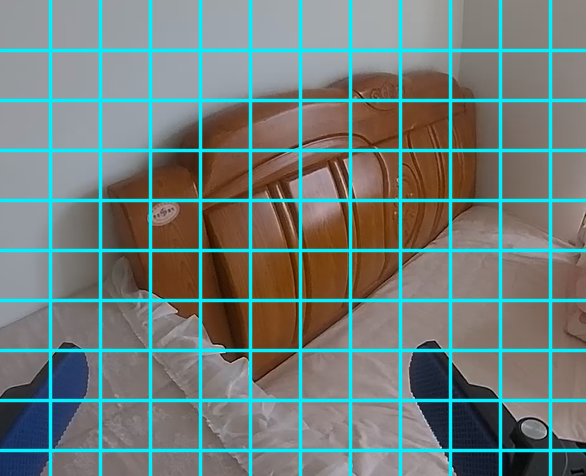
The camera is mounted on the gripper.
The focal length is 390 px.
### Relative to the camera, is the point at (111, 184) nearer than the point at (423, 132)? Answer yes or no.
yes

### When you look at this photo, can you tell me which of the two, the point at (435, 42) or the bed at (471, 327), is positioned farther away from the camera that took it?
the point at (435, 42)

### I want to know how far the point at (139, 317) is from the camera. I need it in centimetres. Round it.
59cm

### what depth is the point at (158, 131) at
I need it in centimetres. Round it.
66cm

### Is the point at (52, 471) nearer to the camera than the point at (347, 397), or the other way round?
the point at (52, 471)

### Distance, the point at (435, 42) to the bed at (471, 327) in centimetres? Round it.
100cm

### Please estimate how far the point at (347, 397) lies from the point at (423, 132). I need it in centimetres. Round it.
82cm

